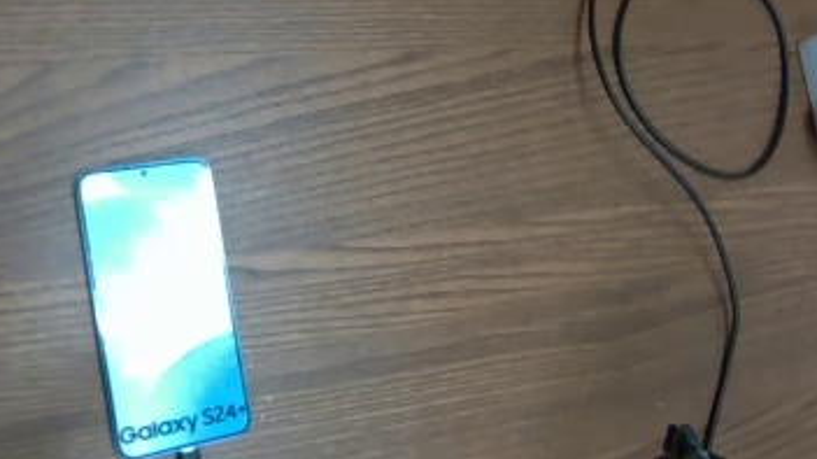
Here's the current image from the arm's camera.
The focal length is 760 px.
- Planning a pinch grasp on the phone: how wide is it?
- 76 mm.
- How big is the phone along its longest side?
- 156 mm.
- Estimate the distance between the camera and the phone.
- 423 mm.
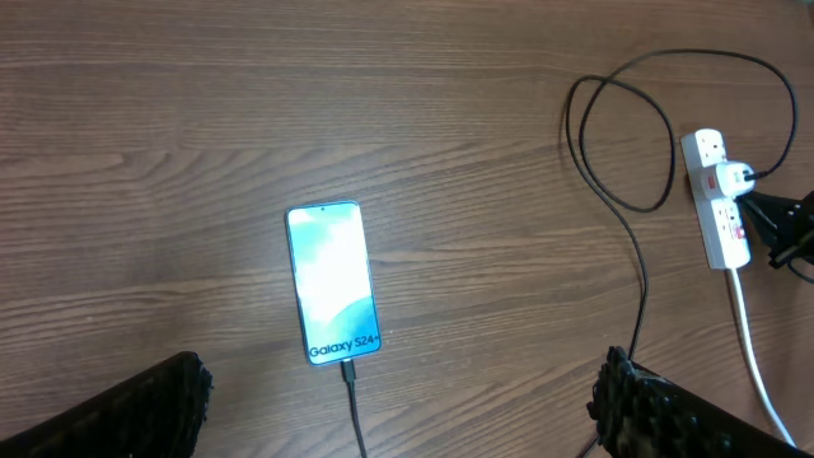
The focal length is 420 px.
- Estimate the distance between the camera and the phone.
- 424 mm.
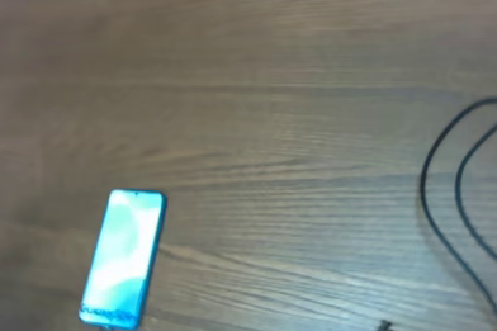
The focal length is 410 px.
- Estimate the distance between the camera and the phone.
- 463 mm.
